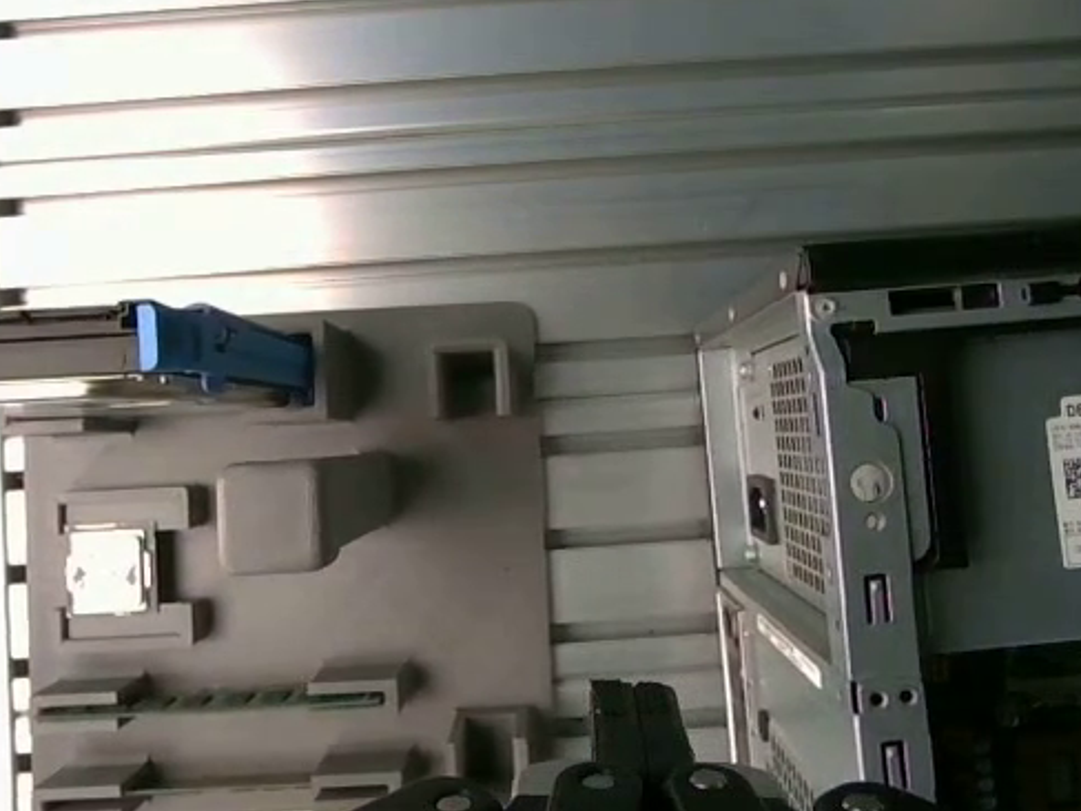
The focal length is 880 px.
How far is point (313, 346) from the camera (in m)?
0.34
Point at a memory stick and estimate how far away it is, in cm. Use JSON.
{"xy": [222, 701], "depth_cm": 35.1}
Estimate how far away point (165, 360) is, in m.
0.21
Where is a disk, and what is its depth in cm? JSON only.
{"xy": [36, 353], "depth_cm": 22.3}
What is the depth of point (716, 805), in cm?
10.5
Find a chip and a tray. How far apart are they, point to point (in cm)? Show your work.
Chip: pixel (107, 572), depth ~ 35.3 cm
Tray: pixel (410, 508), depth ~ 36.7 cm
Difference in the image plane ~ 12.4 cm
Depth difference = 36.7 - 35.3 = 1.4 cm
Straight-line distance = sqrt(difference in the image plane**2 + depth difference**2) = sqrt(12.4**2 + 1.4**2) = 12.5 cm
